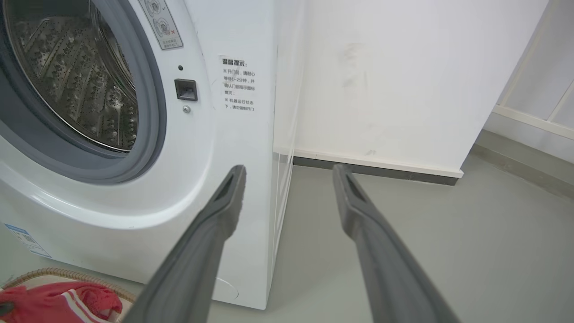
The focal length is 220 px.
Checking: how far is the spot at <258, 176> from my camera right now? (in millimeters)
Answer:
268 mm
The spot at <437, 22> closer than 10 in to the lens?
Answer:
No
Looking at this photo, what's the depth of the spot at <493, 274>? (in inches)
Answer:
22.8 in
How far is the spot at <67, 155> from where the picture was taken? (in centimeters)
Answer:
36.1 cm
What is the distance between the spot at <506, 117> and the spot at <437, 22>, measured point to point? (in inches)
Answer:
36.6 in
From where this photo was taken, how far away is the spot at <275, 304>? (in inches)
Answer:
19.9 in
